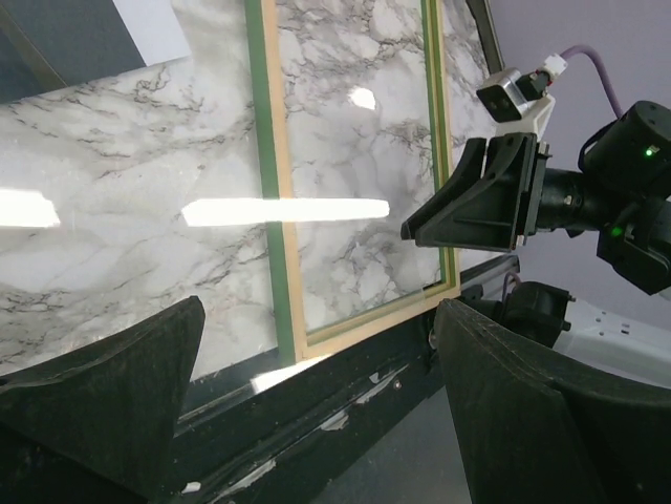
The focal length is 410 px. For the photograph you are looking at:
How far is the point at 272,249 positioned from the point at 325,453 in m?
0.204

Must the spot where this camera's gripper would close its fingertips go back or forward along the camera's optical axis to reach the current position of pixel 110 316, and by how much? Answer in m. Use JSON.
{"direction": "forward", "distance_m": 0.099}

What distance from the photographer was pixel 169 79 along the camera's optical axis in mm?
279

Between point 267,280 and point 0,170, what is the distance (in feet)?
0.619

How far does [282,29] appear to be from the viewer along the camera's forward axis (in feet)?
1.183

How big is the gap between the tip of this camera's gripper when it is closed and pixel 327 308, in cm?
25.4

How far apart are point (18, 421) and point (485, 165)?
37.7 centimetres

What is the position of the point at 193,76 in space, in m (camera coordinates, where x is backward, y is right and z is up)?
(-0.293, -0.104, 0.130)

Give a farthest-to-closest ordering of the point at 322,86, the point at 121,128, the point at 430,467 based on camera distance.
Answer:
the point at 430,467
the point at 322,86
the point at 121,128

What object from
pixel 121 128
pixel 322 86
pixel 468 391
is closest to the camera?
pixel 468 391

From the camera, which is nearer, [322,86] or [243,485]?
[243,485]

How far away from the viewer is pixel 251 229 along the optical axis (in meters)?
0.331

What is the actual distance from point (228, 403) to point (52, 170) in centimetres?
19.7

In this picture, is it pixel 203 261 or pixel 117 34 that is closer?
pixel 117 34

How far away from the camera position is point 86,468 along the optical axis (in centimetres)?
7.9

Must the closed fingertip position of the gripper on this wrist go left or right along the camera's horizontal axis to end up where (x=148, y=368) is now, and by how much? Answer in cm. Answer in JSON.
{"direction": "left", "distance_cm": 4.2}

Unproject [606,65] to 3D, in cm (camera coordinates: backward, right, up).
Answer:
(-69.0, 45.7, 32.5)

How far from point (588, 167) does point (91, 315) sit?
15.23 inches

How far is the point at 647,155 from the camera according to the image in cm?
30.0

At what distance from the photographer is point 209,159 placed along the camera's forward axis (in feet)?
0.989

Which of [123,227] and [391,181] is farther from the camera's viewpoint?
[391,181]

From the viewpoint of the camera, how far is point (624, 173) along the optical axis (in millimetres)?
318

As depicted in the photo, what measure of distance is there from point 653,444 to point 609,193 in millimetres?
358

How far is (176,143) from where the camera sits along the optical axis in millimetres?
282

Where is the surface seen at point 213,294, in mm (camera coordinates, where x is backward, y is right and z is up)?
(-303, -92, -28)

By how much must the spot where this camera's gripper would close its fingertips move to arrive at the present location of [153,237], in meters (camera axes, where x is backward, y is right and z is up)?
(-0.120, -0.115, 0.031)

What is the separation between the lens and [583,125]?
725 mm
